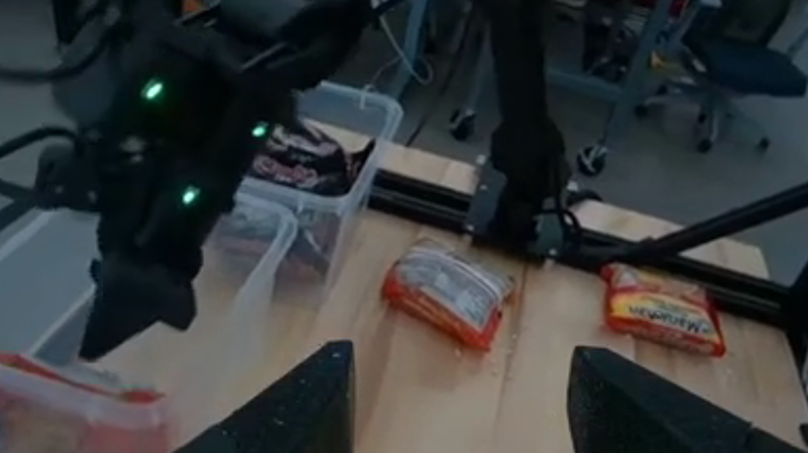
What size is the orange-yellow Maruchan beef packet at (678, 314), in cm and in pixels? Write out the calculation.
True span ≈ 12.8 cm
Edge pixels: (605, 293), (718, 326)
Span in the image = sqrt((718 - 605)^2 + (326 - 293)^2) = 118 px
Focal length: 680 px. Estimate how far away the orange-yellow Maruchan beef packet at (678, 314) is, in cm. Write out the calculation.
Distance = focal length * true span / span in the image = 680 * 12.8 / 118 = 73.8 cm
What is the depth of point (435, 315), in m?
0.715
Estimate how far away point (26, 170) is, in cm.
222.7
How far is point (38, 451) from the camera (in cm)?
52.9
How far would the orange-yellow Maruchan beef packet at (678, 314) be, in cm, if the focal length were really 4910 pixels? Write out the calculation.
Distance = focal length * true span / span in the image = 4910 * 12.8 / 118 = 532.6 cm
